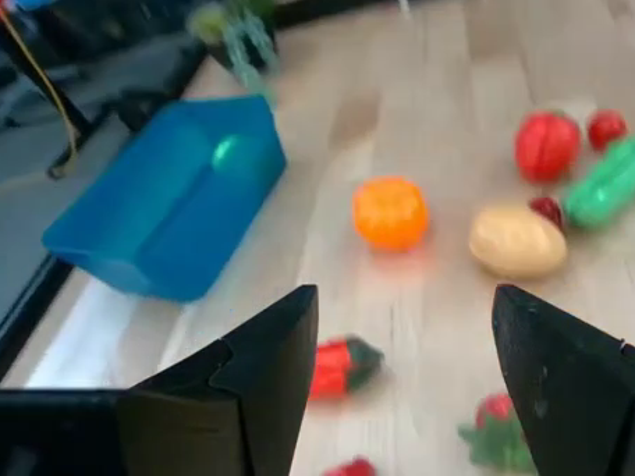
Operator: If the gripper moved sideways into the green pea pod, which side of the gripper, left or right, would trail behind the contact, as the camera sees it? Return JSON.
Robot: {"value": "left"}
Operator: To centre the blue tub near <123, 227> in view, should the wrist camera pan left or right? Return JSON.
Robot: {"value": "left"}
